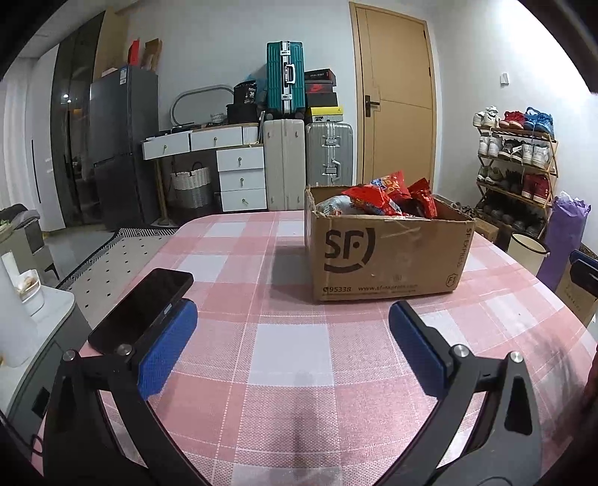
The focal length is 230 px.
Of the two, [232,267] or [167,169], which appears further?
[167,169]

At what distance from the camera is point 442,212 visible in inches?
10.80

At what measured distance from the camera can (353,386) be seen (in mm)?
155

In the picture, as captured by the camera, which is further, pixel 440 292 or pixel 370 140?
pixel 370 140

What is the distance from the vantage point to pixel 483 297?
0.752 feet

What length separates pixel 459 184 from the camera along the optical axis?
1.846 m

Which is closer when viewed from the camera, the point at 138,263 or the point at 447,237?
the point at 447,237

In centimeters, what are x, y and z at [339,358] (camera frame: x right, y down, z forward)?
(4.3, 11.4, 18.6)

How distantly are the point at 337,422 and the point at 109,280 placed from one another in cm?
142.2

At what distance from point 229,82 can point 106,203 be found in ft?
5.192

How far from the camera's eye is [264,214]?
559mm

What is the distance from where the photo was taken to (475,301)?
0.224 m

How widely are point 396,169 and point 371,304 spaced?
7.497ft

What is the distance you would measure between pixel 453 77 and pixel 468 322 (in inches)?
102.61

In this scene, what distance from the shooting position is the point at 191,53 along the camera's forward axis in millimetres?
1528

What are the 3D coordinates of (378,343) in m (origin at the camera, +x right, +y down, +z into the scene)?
(0.084, 0.107, 0.197)

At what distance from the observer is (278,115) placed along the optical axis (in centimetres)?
153.0

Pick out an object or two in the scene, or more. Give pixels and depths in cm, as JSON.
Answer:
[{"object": "cardboard box", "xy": [385, 258], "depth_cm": 22.8}, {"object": "black phone", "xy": [144, 308], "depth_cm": 22.5}, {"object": "checked table", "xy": [292, 348], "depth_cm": 20.0}]
